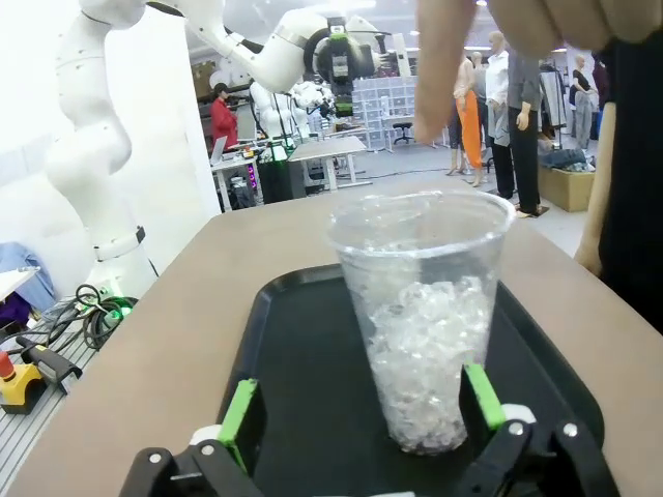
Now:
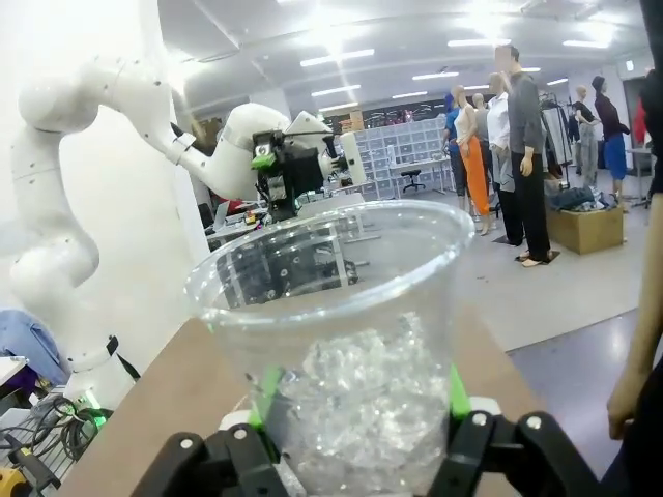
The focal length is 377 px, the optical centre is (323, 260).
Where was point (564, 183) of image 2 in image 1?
[556, 145]
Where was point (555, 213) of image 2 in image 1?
[547, 171]
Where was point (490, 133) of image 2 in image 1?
[488, 88]
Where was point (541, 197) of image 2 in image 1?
[534, 154]
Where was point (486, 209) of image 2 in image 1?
[478, 163]
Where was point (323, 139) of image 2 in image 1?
[373, 38]
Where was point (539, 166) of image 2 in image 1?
[534, 123]
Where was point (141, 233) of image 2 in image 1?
[147, 157]
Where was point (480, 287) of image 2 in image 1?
hidden
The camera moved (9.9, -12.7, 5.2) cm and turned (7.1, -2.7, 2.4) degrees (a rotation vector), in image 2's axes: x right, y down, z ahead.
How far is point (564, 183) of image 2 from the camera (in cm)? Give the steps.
Match in image 1: (556, 145)
Lens distortion: too large to triangulate
Estimated depth ~ 401.7 cm
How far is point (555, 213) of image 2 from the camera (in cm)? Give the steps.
Match in image 1: (547, 171)
Lens distortion: too large to triangulate
Estimated depth ~ 333.8 cm
